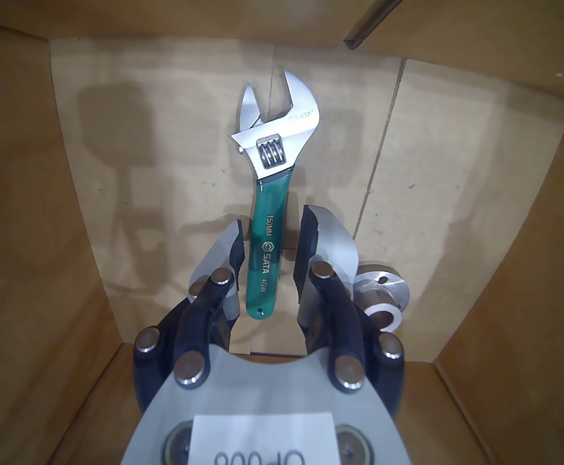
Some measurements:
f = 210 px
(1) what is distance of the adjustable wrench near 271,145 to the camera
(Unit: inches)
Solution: 4.2 inches.
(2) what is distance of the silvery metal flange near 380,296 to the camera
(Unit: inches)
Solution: 5.5 inches.
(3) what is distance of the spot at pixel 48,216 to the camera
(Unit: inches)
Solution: 4.2 inches.
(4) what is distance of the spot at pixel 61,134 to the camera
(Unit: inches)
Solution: 4.3 inches.
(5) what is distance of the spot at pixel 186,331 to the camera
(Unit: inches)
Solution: 2.6 inches.
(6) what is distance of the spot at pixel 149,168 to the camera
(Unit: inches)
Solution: 4.8 inches.
